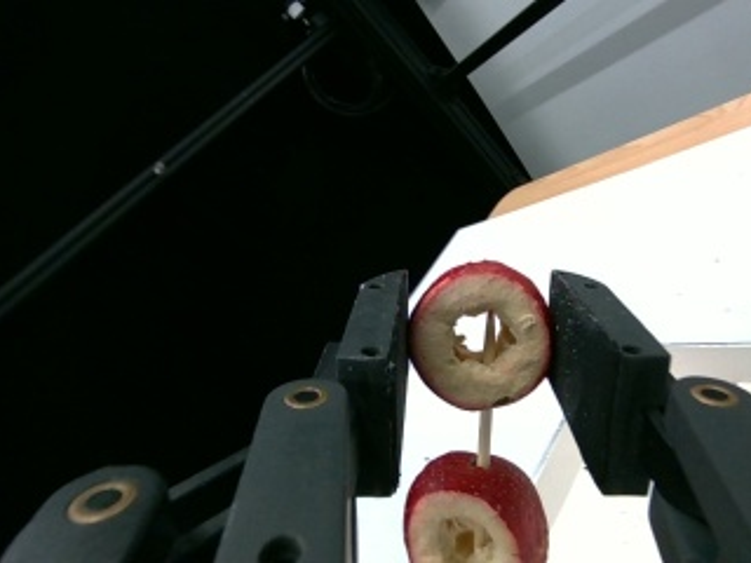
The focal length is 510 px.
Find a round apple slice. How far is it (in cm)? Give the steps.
Position in the image: (479, 381)
Edge pixels: (479, 261), (479, 409)
Size in pixels = 409 - 261 = 148 px
Physical size ≈ 2.5 cm
Depth = focal length · physical size / size in pixels = 510 · 2.5 / 148 = 8.6 cm
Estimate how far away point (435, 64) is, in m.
1.400
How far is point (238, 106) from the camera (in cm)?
114.0
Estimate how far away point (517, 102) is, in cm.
176.3
